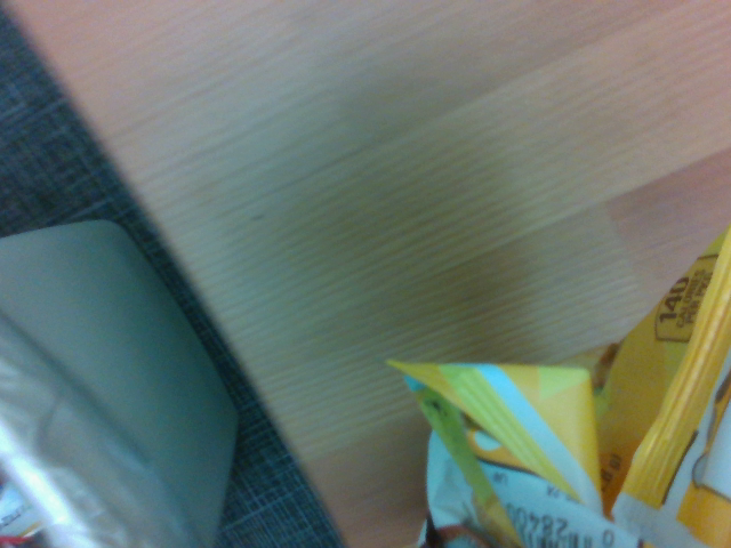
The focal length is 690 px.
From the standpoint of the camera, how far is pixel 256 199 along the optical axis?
253 mm

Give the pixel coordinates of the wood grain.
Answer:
(343,204)

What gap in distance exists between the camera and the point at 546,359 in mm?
264

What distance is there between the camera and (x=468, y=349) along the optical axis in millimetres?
264

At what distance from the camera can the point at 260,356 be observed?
26.5 cm

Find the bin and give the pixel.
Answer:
(127, 365)

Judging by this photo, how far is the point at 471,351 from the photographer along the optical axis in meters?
0.264

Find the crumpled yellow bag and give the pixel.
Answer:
[553, 451]

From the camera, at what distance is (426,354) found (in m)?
0.265

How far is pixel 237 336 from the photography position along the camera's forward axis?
0.263m
